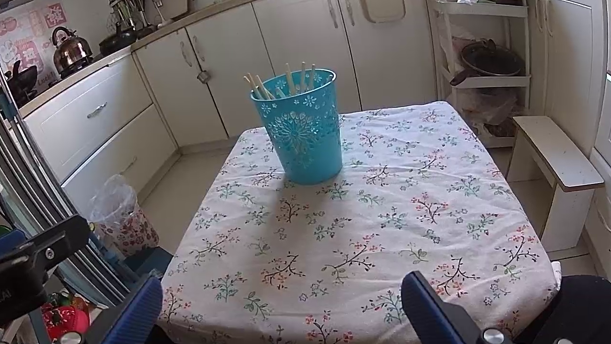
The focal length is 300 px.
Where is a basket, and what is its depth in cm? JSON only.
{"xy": [302, 123], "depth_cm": 40.7}
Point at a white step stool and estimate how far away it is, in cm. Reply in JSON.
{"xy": [531, 149], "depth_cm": 65.3}
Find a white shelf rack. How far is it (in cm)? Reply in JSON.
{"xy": [443, 8], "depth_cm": 72.5}
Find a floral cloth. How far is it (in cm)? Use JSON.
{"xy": [281, 270], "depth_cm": 35.6}
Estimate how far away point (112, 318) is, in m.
0.08
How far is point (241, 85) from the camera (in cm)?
139.1
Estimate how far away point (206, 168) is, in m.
1.57
